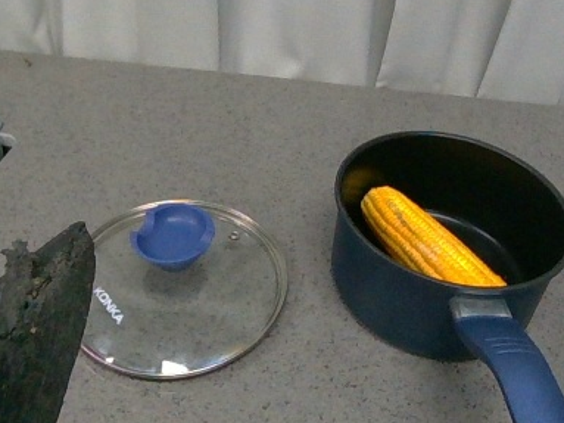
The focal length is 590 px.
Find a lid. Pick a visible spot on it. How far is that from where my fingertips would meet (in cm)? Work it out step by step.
Where the fingertips would meet: pixel (340, 244), depth ≈ 10.2 cm
Lid: pixel (198, 305), depth ≈ 43.0 cm
Forward = object depth − fingertip depth = 43.0 − 10.2 = 32.8 cm
Right of the fingertips ≈ -7.1 cm
Down from the fingertips ≈ 10.5 cm
Straight-line distance = √(forward² + right² + down²) = √(32.8² + (-7.1)² + 10.5²) = 35.2 cm
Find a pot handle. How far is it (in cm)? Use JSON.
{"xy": [495, 338], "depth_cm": 31.9}
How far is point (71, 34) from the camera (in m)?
0.737
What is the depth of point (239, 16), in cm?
71.0
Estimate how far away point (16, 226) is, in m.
0.495
